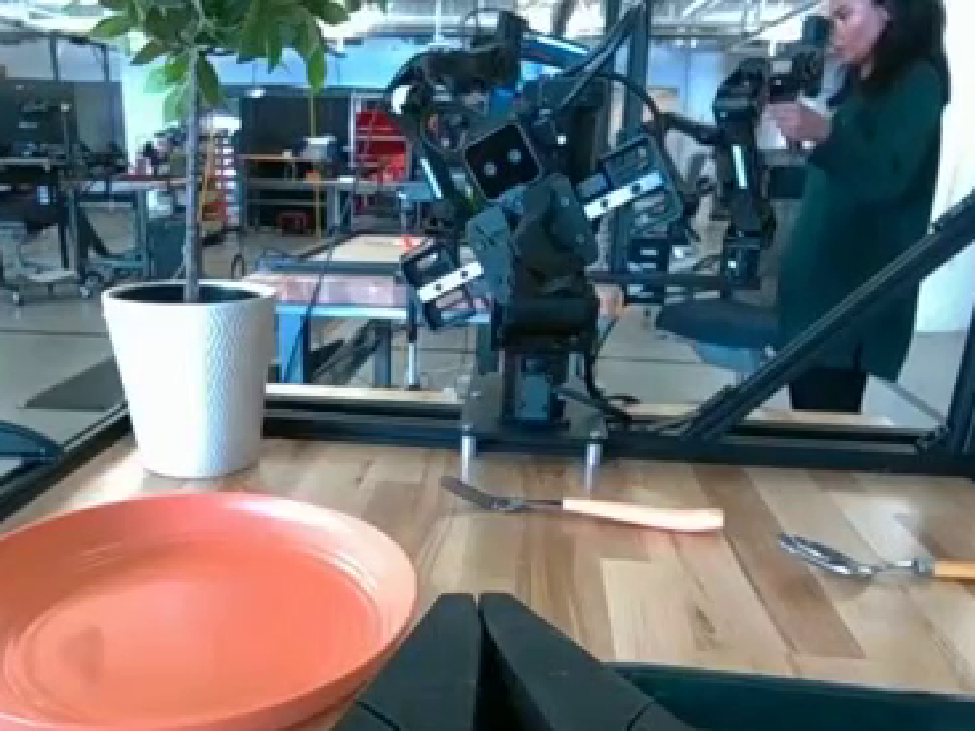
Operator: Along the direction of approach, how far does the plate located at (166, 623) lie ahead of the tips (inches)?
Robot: Along where the gripper points, the separation between its tips and the plate located at (166, 623) is 12.9 in.
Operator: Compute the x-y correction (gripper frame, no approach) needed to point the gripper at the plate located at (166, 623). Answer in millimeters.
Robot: Aligning the claw with the plate located at (166, 623) in the end effector's frame takes 144 mm to the left and 179 mm down.
